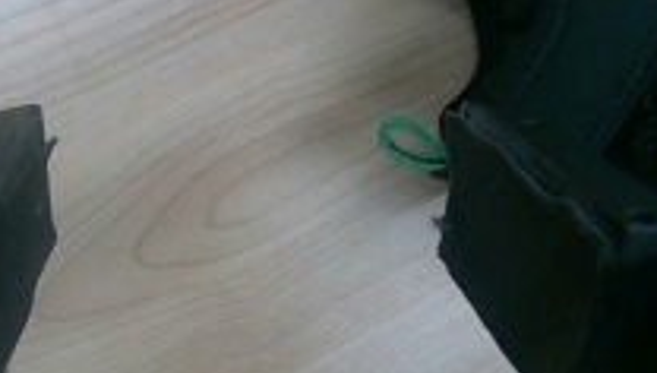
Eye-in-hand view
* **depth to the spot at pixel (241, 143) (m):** 0.186
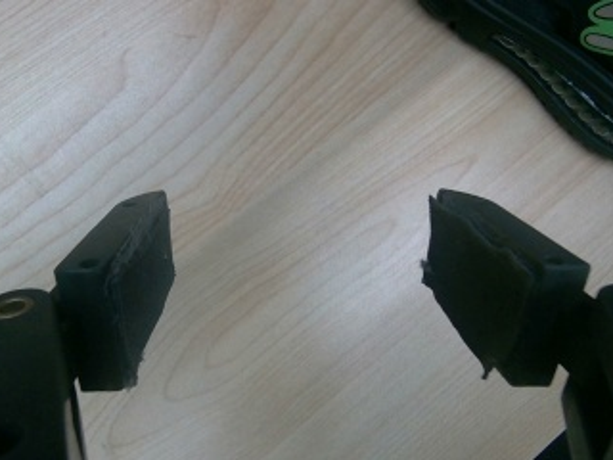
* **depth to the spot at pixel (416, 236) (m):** 0.193
